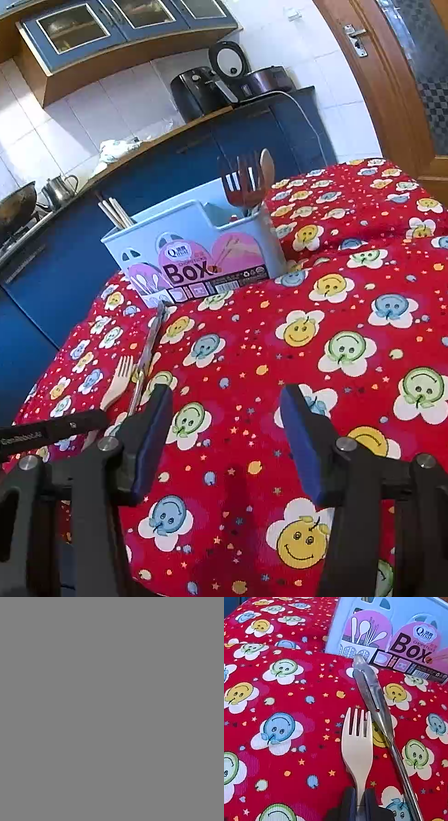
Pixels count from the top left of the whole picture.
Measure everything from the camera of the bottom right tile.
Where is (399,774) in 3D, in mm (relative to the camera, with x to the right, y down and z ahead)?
(49, 51, 134)

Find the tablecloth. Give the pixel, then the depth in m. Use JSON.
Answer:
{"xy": [244, 724], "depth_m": 0.139}

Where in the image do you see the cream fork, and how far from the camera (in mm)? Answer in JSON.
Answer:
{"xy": [357, 746], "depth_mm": 140}

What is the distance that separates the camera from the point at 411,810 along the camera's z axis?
11.6 centimetres

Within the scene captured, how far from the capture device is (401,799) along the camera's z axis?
12.2 cm

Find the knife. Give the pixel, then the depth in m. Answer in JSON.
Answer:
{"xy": [384, 730], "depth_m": 0.155}

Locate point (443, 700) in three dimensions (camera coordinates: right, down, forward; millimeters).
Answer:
(137, -16, 214)

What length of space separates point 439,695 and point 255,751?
0.723ft

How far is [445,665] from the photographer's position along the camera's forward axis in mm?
221

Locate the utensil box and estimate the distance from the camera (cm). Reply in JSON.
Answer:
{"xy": [405, 640], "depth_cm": 19.5}

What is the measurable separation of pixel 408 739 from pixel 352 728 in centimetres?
5.4

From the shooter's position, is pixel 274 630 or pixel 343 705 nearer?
pixel 343 705

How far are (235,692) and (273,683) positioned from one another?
3.8 cm

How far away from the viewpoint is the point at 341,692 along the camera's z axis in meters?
0.181

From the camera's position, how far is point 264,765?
0.400 ft

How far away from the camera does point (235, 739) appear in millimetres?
130

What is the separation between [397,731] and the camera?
16.4 centimetres

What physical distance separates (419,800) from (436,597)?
0.655 feet

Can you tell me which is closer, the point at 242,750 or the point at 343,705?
the point at 242,750

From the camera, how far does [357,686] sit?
19.1 centimetres

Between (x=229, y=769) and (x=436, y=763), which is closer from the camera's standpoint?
(x=229, y=769)
